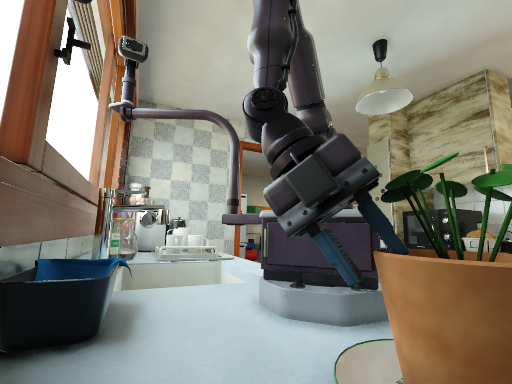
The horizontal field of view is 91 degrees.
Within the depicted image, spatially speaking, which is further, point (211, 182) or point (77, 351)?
point (211, 182)

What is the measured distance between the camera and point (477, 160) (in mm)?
2003

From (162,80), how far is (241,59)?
0.795 metres

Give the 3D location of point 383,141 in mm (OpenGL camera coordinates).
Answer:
(1261, 500, -2480)

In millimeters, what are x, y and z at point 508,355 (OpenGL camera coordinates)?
(137, -89, -136)

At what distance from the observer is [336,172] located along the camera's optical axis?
8.64 inches

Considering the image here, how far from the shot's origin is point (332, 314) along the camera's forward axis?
0.372 m

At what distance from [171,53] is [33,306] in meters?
2.072

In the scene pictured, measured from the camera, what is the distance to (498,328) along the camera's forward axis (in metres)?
0.137

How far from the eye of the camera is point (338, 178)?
0.218m

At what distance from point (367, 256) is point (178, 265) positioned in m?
0.852

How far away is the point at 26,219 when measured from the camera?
35.4 centimetres

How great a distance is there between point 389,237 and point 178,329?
298mm

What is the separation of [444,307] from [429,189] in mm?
2721

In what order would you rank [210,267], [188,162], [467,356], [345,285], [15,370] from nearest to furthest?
[467,356] → [15,370] → [345,285] → [210,267] → [188,162]

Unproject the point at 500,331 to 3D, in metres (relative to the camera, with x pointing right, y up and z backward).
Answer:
(0.134, -0.076, -0.137)

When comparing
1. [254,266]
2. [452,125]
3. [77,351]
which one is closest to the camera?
[77,351]

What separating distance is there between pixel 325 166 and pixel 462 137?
2564 mm

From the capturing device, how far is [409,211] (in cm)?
228.5

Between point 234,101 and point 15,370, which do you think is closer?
point 15,370

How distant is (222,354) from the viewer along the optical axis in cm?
27.7

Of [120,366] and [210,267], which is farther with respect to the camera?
[210,267]

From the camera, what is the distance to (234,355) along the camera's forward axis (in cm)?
27.5
